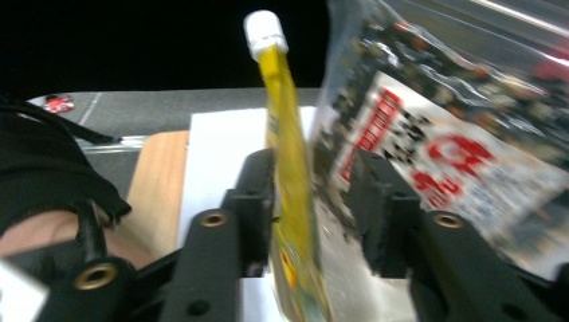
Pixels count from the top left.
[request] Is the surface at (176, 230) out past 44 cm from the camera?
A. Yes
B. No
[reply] B
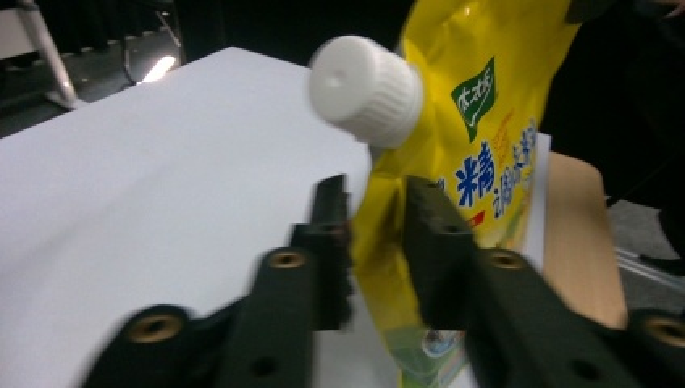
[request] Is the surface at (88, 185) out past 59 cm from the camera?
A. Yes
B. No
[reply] B
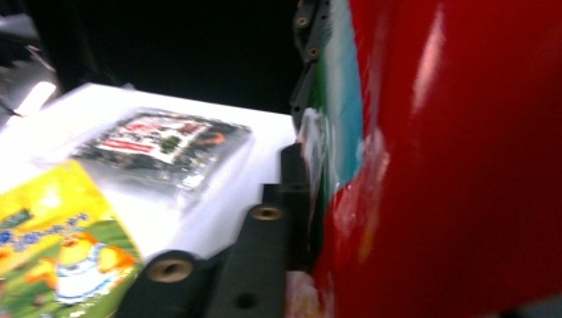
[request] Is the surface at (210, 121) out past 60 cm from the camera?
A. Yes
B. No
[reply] B
